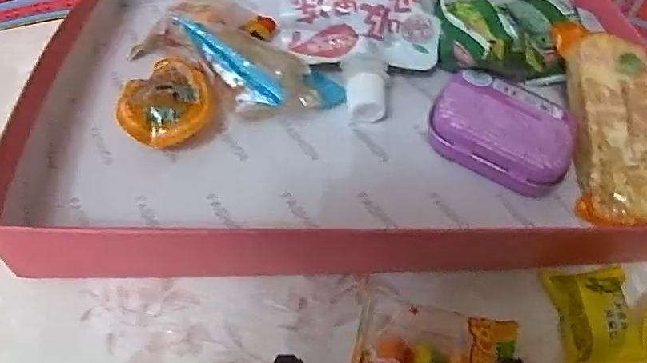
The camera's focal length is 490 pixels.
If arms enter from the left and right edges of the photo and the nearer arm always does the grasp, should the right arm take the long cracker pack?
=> yes
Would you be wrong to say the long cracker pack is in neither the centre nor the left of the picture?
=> no
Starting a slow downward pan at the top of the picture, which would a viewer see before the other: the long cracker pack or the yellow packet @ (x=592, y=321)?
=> the long cracker pack
